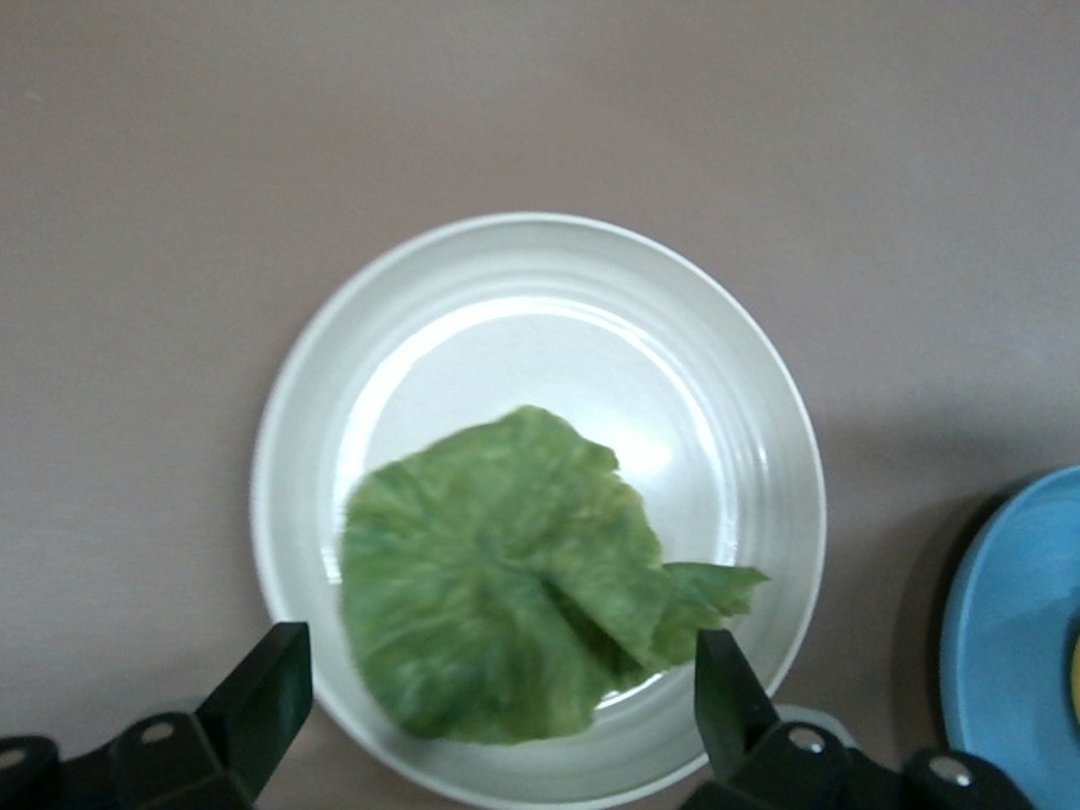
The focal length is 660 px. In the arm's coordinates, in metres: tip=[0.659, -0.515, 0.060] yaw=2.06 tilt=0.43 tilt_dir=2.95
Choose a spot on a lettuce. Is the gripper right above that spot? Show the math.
Lettuce: pixel (496, 583)
Going straight down, the gripper lands at: (469, 641)
Gap right in the picture ≈ 0.009 m
Gap up in the picture ≈ 0.018 m
Picture right, in the arm's axes = (cos(yaw), sin(yaw)) = (cos(2.06), sin(2.06)) = (-0.470, 0.883)
Picture up, in the arm's axes = (-sin(yaw), cos(yaw)) = (-0.883, -0.470)
Move = gap right × picture right + gap up × picture up = 0.009 × (-0.470, 0.883) + 0.018 × (-0.883, -0.470) = (-0.020, -0.001) m
Target = tip + move = (0.659, -0.515) + (-0.020, -0.001) = (0.639, -0.516) m
Length of the move = √((-0.020)² + (-0.001)²) = 0.02002 m
Lined up (within 0.02 m)? 0.02002 ≥ 0.02, so no
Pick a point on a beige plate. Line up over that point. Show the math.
Beige plate: pixel (508, 302)
Going straight down, the gripper lands at: (469, 641)
Gap right in the picture ≈ 0.014 m
Gap up in the picture ≈ 0.120 m
Picture right, in the arm's axes = (cos(yaw), sin(yaw)) = (cos(2.06), sin(2.06)) = (-0.470, 0.883)
Picture up, in the arm's axes = (-sin(yaw), cos(yaw)) = (-0.883, -0.470)
Move = gap right × picture right + gap up × picture up = 0.014 × (-0.470, 0.883) + 0.120 × (-0.883, -0.470) = (-0.113, -0.044) m
Target = tip + move = (0.659, -0.515) + (-0.113, -0.044) = (0.546, -0.559) m
Length of the move = √((-0.113)² + (-0.044)²) = 0.121 m
Lined up already (within 0.02 m)? 0.121 ≥ 0.02, so no
